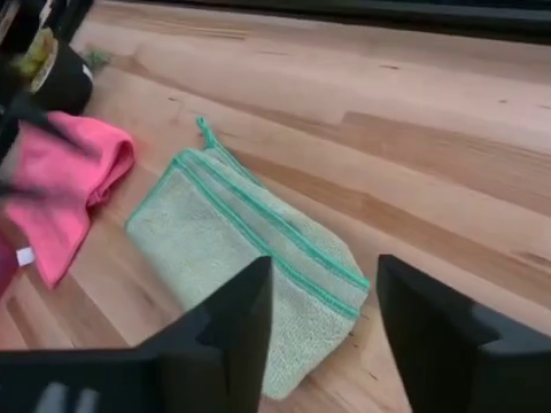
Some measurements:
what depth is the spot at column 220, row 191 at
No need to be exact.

roughly 31 cm

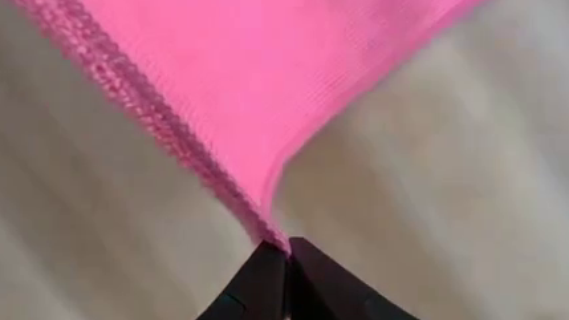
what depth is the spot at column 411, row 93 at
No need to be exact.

roughly 20 cm

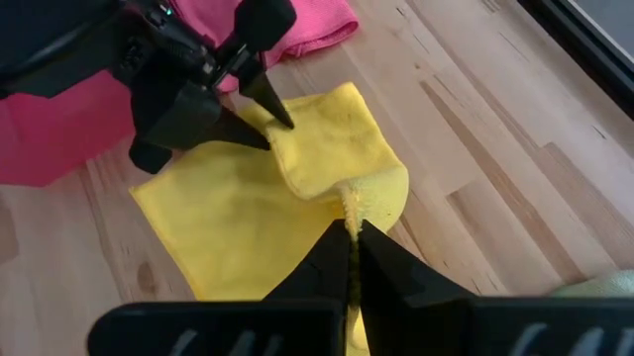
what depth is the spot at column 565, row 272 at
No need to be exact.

roughly 27 cm

